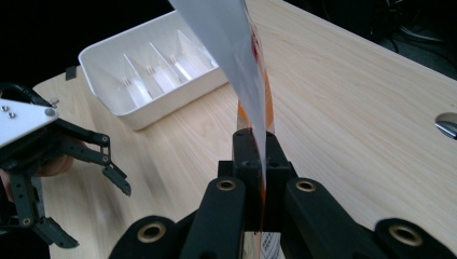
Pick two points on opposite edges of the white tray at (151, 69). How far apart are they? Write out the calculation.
True size ≈ 16.1 cm
Edge pixels: (129, 30), (173, 111)
Size in pixels = √((173 - 129)² + (111 - 30)²) = 92 px
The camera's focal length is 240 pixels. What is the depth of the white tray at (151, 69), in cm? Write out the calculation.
Distance from the camera = focal length × true size / size in pixels = 240 × 16.1 / 92 = 42.0 cm
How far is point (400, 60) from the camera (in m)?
0.397
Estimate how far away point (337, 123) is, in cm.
33.7
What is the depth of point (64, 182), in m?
0.342
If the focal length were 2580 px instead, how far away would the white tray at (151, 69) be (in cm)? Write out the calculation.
Distance from the camera = focal length × true size / size in pixels = 2580 × 16.1 / 92 = 451.5 cm
